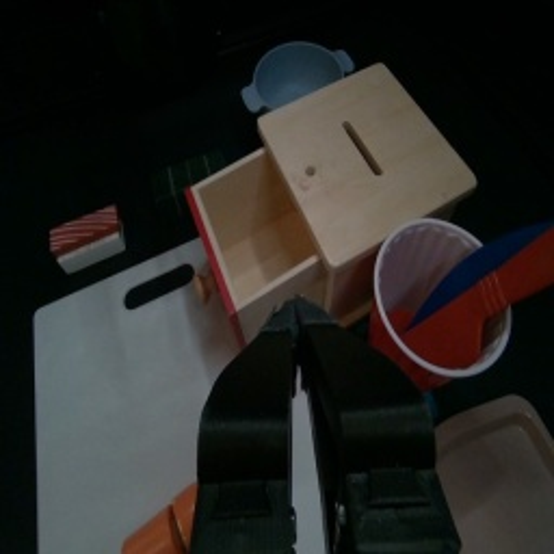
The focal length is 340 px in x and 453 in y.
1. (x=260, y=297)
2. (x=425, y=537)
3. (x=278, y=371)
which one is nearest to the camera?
(x=425, y=537)

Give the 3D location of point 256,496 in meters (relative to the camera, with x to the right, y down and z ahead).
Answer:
(-0.004, 0.033, 0.068)

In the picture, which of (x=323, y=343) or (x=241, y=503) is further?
(x=323, y=343)

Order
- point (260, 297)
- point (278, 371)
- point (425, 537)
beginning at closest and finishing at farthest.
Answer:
point (425, 537), point (278, 371), point (260, 297)

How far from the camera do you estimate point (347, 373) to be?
8.4 cm

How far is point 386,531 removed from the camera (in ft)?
0.207

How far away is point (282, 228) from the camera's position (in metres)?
0.417

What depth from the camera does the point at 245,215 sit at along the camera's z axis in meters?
0.388

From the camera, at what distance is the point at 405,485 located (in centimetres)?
6.9

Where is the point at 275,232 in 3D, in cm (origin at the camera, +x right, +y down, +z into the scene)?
(-0.3, -3.9, 41.5)

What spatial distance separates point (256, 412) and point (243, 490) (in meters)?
0.012

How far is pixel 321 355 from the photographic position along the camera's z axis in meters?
0.094

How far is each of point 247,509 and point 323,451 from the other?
46 millimetres

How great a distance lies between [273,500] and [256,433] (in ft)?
0.033

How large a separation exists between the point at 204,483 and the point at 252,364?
0.026 m

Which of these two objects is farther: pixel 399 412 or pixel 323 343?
pixel 323 343

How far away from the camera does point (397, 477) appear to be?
7.0 cm

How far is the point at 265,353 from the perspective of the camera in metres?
0.095

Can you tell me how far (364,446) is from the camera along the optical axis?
71 mm

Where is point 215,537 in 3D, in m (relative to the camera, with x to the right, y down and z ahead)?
(-0.012, 0.037, 0.063)

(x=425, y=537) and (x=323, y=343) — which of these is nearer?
(x=425, y=537)
